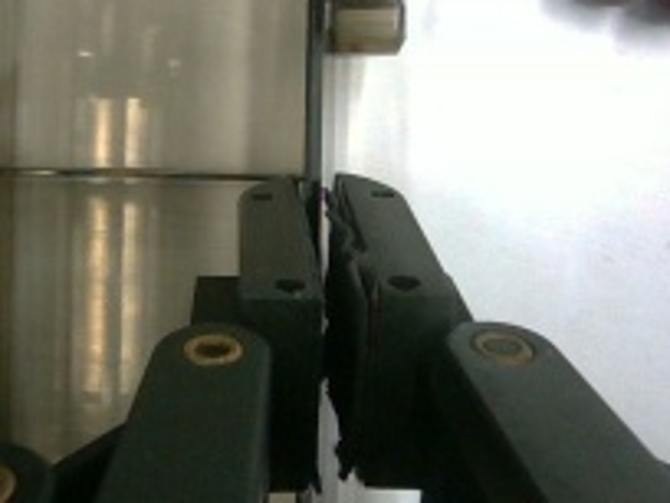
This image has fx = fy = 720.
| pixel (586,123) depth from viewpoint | 5 in |
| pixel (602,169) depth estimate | 5 in |
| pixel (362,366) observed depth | 3 in |
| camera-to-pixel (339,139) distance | 5 in |
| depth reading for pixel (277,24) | 5 in |
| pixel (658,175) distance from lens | 5 in |
